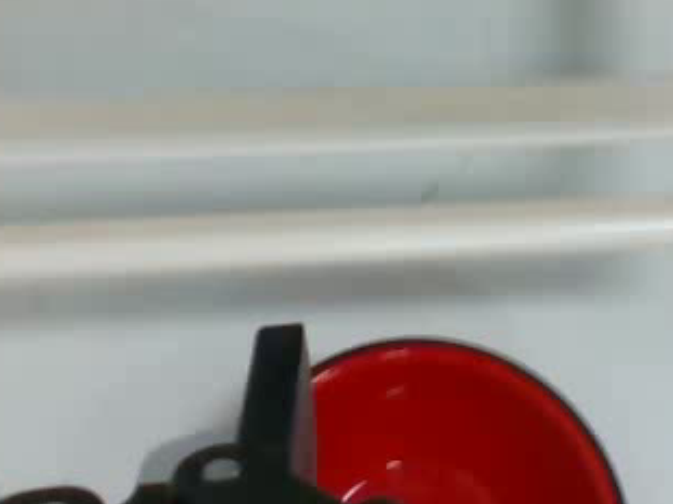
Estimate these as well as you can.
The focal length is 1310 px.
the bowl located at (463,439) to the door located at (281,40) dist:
20.6 centimeters.
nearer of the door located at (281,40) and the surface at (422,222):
The surface at (422,222).
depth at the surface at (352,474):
51.5 centimeters.
